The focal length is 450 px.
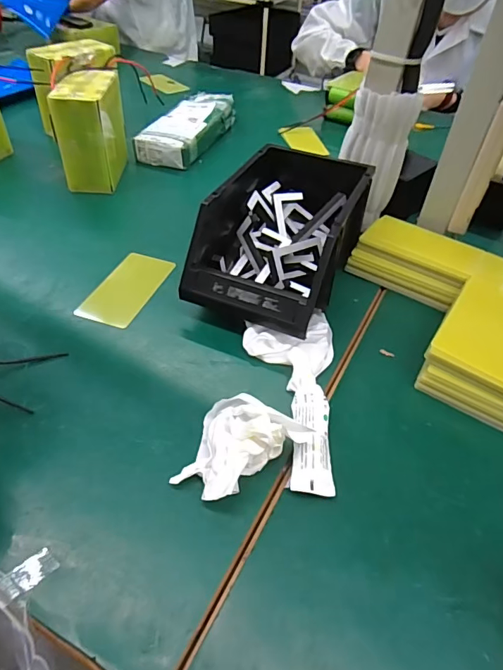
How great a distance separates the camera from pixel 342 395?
466 mm

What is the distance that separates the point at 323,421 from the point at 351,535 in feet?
0.33

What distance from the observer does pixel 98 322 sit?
0.53 m

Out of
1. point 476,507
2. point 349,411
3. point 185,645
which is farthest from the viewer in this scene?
point 349,411

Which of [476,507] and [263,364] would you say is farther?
[263,364]

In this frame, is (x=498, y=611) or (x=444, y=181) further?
(x=444, y=181)

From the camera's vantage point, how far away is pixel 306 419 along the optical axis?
42.6 centimetres

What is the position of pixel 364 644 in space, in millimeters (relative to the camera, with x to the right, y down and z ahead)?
(78, 215, 311)

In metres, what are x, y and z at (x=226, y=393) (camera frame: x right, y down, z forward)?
(-0.026, 0.060, 0.465)

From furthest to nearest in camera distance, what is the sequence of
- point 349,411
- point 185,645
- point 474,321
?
point 474,321 → point 349,411 → point 185,645

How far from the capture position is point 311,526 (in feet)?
1.20

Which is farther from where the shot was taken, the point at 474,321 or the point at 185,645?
the point at 474,321

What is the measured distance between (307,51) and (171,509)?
1179mm

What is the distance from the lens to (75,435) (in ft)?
1.37

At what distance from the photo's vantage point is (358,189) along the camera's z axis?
21.90 inches

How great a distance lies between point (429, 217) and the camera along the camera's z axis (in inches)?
24.16

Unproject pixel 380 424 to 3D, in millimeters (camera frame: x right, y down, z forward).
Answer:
(127, 88, 445)

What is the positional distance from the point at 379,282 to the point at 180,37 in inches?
46.89

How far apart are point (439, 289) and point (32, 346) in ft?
1.58

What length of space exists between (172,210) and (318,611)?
1.958 feet

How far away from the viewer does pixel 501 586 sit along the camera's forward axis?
0.35 meters

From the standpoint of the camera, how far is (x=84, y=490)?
380 millimetres

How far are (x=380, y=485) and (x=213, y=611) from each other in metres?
0.17
